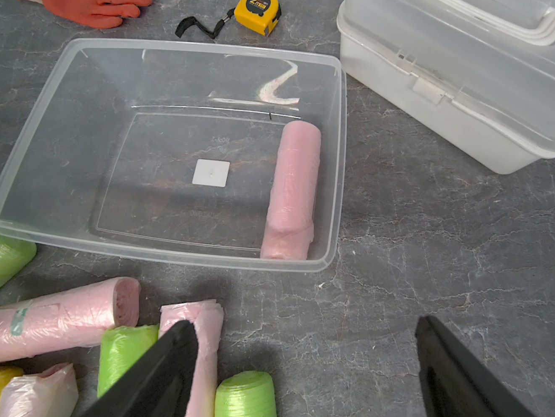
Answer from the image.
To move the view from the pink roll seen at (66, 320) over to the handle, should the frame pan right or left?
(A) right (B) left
(A)

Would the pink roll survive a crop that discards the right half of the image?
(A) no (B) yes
(B)

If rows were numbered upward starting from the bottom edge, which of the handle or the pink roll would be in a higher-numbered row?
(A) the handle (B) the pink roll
(A)

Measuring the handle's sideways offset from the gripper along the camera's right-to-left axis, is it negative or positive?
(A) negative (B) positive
(A)

